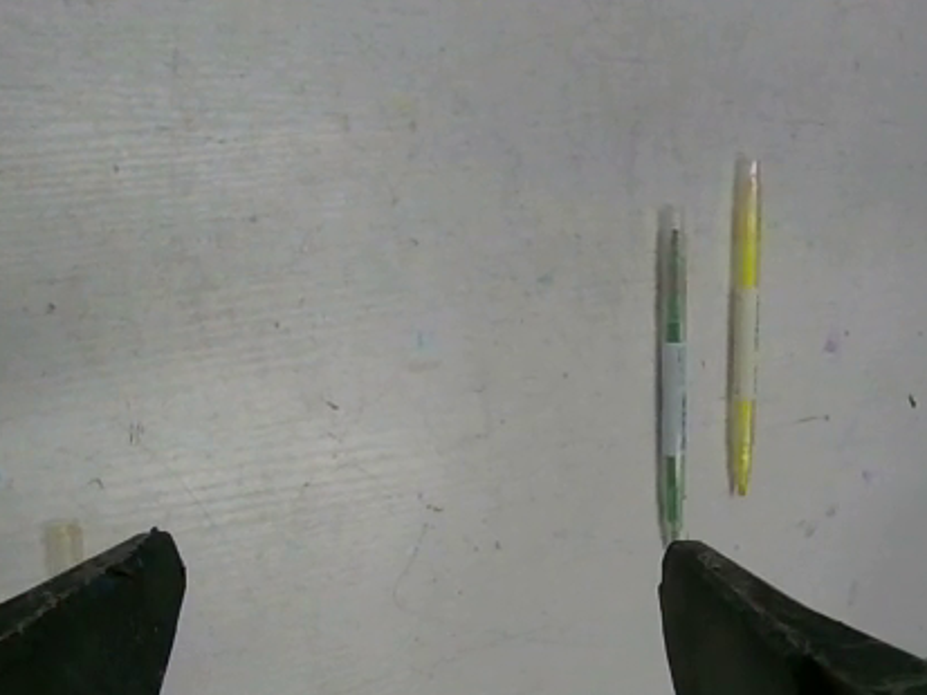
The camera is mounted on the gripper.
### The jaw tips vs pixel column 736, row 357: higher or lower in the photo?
In the photo, the jaw tips appear lower than pixel column 736, row 357.

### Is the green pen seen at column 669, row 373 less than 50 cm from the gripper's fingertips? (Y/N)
Y.

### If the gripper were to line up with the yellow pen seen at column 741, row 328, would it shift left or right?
I'm going with right.

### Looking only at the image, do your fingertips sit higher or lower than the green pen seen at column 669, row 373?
The fingertips are lower in the image.

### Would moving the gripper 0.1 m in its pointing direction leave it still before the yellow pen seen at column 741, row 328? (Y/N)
Y.

